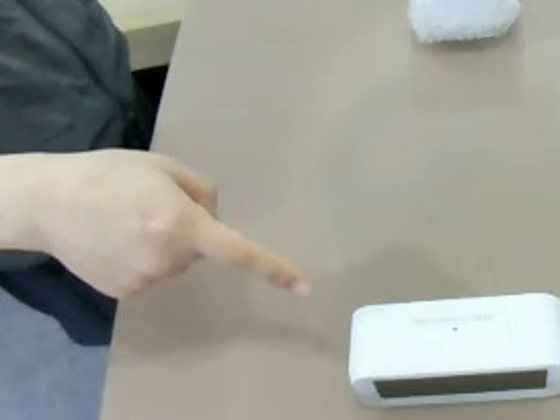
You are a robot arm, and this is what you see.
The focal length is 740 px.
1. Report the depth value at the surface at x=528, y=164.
555 mm.
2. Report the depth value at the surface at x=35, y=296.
870 mm.
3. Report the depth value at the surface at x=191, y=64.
706 mm.
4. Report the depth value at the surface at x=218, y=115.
664 mm.
